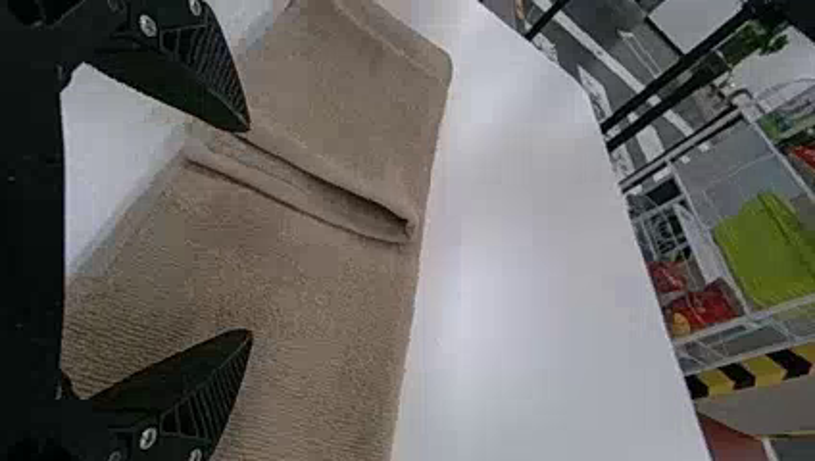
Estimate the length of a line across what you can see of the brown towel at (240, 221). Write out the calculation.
Actual span ≈ 16.8 cm
Endpoints: (137, 205), (418, 249)
Span in pixels = √((418 − 137)² + (249 − 205)²) = 284 px
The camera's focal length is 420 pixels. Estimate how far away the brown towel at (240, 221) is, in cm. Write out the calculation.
Distance = focal length × actual span ÷ span in pixels = 420 × 16.8 ÷ 284 = 24.8 cm
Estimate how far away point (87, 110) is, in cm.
22.5
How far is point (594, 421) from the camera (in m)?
0.33
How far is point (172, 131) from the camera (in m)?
0.25
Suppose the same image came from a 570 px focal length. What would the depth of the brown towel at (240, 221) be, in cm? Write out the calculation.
Distance = focal length × actual span ÷ span in pixels = 570 × 16.8 ÷ 284 = 33.7 cm
